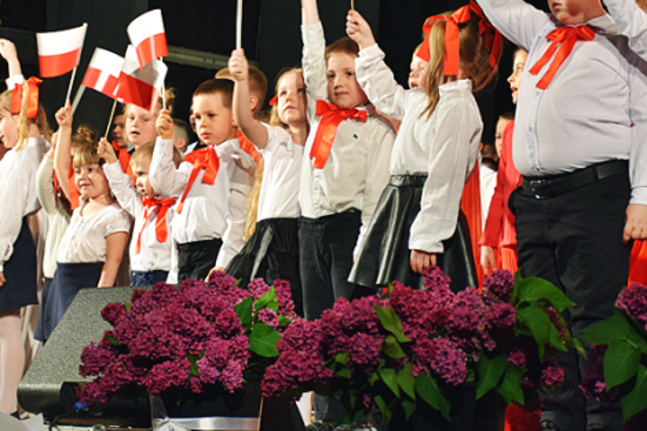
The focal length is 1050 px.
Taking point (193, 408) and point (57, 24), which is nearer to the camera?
point (193, 408)

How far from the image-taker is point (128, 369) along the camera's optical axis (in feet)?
7.63

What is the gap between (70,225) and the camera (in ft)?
17.1

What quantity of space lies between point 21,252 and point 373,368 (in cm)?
351

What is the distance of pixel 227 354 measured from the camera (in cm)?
225

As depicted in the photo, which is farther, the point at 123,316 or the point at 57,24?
the point at 57,24

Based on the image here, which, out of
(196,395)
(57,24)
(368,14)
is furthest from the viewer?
(57,24)

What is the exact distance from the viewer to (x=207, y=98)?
4559mm

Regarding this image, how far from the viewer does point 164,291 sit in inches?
93.6

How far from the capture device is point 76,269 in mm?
5086

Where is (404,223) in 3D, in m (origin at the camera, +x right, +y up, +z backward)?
(0.25, -0.03, -3.22)

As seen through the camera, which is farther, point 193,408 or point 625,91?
point 625,91

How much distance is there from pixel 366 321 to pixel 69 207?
4.22 metres

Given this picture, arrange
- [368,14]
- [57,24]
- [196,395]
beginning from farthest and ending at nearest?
[57,24] → [368,14] → [196,395]

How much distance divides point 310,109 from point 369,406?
2.20 m

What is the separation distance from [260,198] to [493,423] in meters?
2.27

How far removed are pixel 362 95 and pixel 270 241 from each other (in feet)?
2.13

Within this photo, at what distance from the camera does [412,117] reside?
3283mm

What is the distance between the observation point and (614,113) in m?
2.73

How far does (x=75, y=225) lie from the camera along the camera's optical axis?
519 cm

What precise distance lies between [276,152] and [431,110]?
100 centimetres

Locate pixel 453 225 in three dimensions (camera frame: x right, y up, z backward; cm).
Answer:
(38, -3, -308)

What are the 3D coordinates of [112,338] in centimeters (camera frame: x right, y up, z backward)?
(-48, -27, -239)
